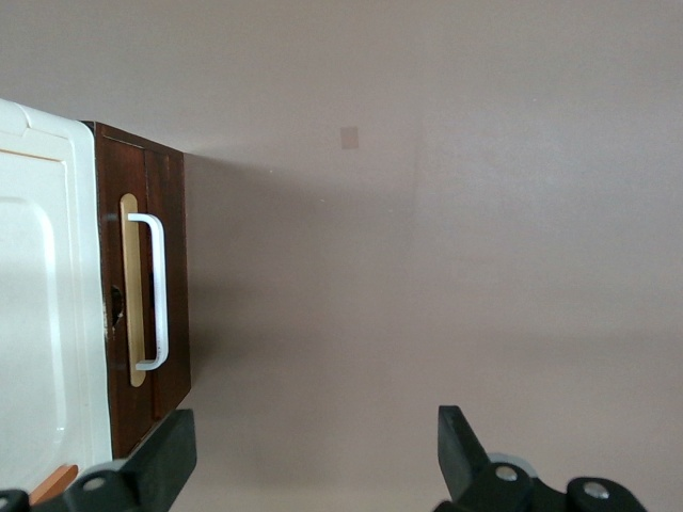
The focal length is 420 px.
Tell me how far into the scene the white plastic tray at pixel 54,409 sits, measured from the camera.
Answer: Approx. 13.1 in
